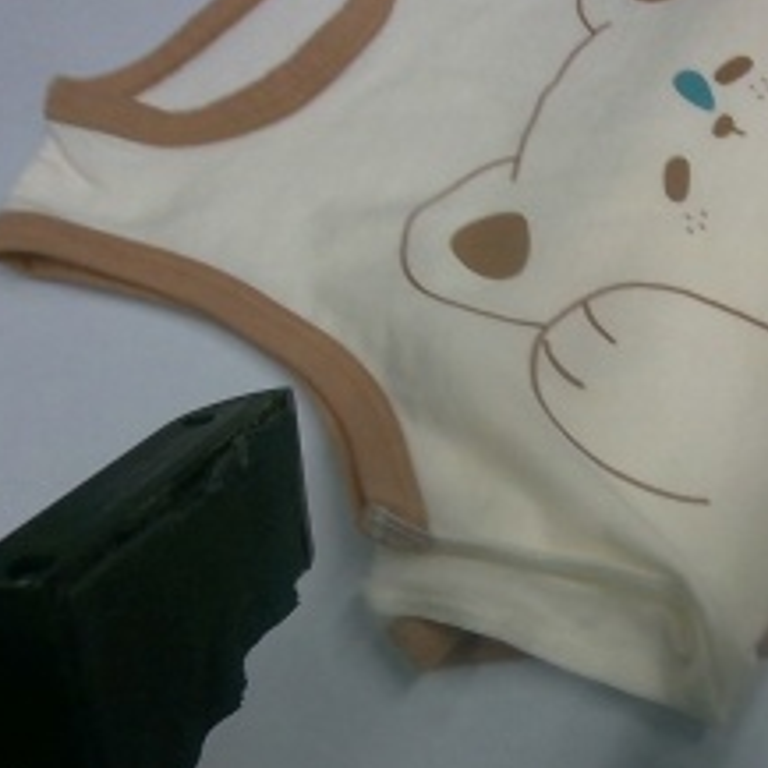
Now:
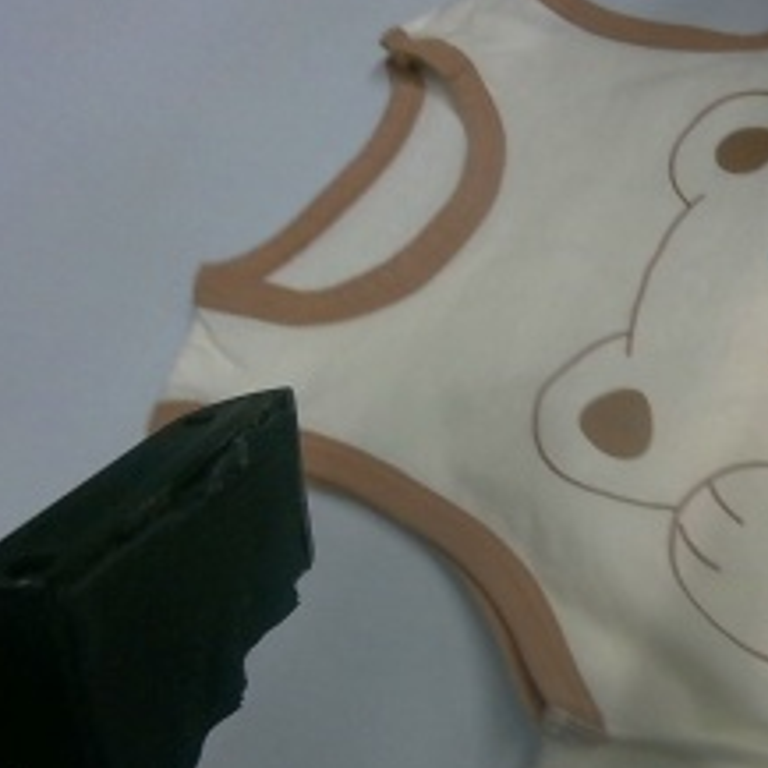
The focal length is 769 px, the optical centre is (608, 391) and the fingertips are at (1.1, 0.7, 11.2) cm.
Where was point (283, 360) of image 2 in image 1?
[143, 179]
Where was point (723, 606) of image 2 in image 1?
[584, 424]
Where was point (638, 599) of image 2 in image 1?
[492, 413]
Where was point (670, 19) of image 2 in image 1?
out of view
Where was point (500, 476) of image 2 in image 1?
[362, 294]
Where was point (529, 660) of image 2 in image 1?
[359, 462]
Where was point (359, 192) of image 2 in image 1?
[240, 14]
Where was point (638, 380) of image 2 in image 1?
[520, 203]
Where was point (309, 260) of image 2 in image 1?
[180, 80]
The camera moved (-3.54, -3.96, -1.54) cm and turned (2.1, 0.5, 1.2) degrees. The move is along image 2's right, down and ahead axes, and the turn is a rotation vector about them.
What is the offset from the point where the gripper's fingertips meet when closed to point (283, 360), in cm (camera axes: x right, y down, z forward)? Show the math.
Same point in image 1: (143, 179)
Lens distortion: small
Without the rotation = (143, 179) rotated by (-2.1, -0.5, -1.2) degrees = (134, 218)
Shift in x = 134 - 283 = -149 px
Pixels from centre = 134 - 608 = -474 px
Depth = (focal length * move right - pixels from centre * move ahead) / shift = (769 * (-3.54) - (-474) * (-1.54)) / (-149) = (-2722.26 - 729.96) / (-149) = -3452.22 / (-149) = 23.2 cm
Right of the camera = (x - centre x) * depth / focal length = (283 - 608) * 23.2 / 769 = -9.8 cm
Down from the camera = (y - centre y) * depth / focal length = (360 - 391) * 23.2 / 769 = -0.9 cm
Offset = (right, down, depth) - fingertips = (-9.8, -0.9, 23.2) - (1.1, 0.7, 11.2) = (-10.9, -1.6, 12.0) cm
Between the fingers? no
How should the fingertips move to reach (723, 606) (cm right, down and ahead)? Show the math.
Same point in image 1: (584, 424)
Lens distortion: small
Without the rotation = (584, 424) rotated by (-2.1, -0.5, -1.2) degrees = (578, 453)
Shift in y = 453 - 606 = -153 px
Pixels from centre = 453 - 391 = 62 px
Depth = (focal length * move down - pixels from centre * move ahead) / shift = (769 * (-3.96) - 62 * (-1.54)) / (-153) = (-3045.24 - (-95.48)) / (-153) = -2949.76 / (-153) = 19.3 cm
Right of the camera = (x - centre x) * depth / focal length = (723 - 608) * 19.3 / 769 = 2.9 cm
Down from the camera = (y - centre y) * depth / focal length = (606 - 391) * 19.3 / 769 = 5.4 cm
Offset = (right, down, depth) - fingertips = (2.9, 5.4, 19.3) - (1.1, 0.7, 11.2) = (1.8, 4.7, 8.1) cm
Between the fingers? no
